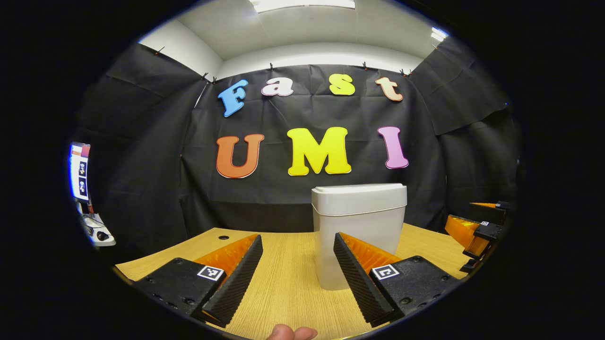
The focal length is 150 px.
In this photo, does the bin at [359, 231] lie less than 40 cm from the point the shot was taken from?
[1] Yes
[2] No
1
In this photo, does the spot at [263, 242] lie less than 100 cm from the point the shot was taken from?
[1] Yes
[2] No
1
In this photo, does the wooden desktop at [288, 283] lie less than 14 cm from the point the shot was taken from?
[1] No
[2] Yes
1
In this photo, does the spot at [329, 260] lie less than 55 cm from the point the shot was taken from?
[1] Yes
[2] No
1
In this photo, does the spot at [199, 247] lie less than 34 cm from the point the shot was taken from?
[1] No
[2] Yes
1
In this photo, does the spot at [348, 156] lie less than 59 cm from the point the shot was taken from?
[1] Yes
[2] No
2
